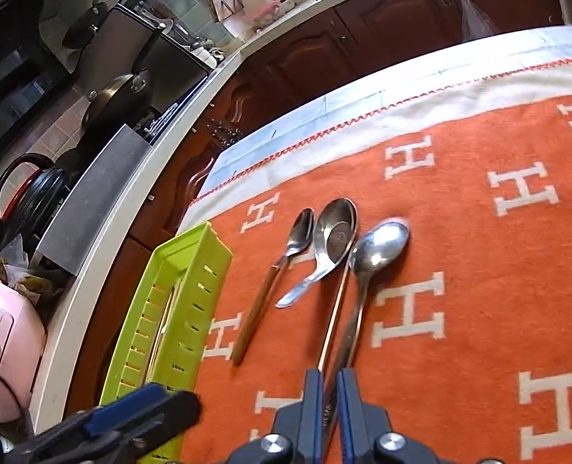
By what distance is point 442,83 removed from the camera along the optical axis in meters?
0.327

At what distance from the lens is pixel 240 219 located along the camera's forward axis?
0.393 metres

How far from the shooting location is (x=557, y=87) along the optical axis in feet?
0.698

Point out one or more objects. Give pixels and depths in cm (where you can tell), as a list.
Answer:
- long steel spoon [368,273]: 20.8 cm
- green tray [186,299]: 28.6 cm
- pink appliance [5,337]
- short steel soup spoon [331,246]: 25.5 cm
- wooden-handled spoon [272,283]: 27.0 cm

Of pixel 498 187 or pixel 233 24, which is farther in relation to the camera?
pixel 233 24

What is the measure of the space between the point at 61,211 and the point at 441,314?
1.890 feet

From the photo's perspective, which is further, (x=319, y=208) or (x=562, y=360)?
(x=319, y=208)

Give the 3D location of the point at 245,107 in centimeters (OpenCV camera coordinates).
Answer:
(-13.2, -39.2, 97.0)

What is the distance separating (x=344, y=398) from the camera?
93 mm

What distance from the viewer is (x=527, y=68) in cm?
25.2

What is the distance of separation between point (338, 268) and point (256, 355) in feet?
0.305

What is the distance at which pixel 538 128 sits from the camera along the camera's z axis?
0.658 feet

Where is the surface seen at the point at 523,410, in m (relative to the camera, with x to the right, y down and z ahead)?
(0.112, 0.080, 0.107)

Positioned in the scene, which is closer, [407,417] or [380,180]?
[407,417]

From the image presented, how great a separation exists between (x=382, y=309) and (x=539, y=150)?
17.5 centimetres

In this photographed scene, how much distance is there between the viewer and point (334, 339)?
8.10 inches

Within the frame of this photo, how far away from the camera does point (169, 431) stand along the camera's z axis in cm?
12.3

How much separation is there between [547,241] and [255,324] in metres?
0.223
